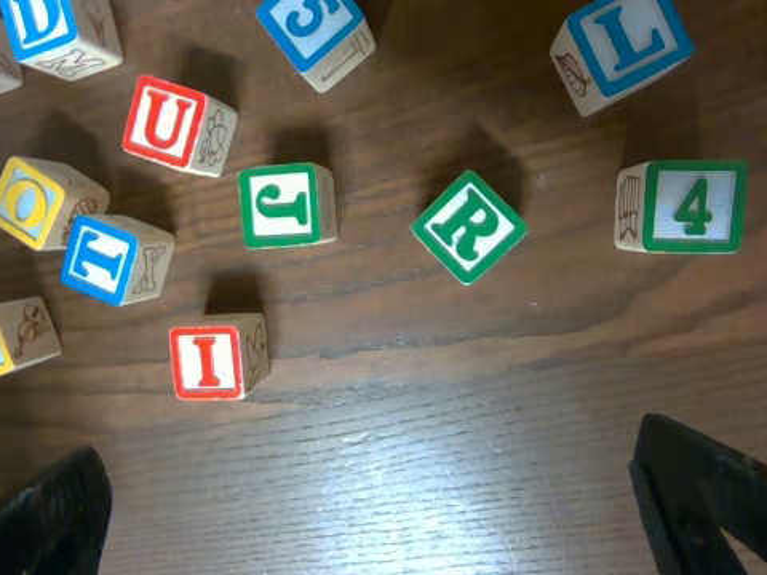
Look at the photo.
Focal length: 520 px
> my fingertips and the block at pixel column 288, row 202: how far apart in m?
Roughly 0.119 m.
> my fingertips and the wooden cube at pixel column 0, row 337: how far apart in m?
Roughly 0.198 m.
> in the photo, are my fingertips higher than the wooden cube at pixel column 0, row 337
No.
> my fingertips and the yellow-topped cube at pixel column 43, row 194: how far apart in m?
Roughly 0.185 m.
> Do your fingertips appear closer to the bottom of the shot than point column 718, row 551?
No.
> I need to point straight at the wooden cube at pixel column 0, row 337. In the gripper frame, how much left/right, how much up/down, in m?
Left: 0.153 m, down: 0.042 m.
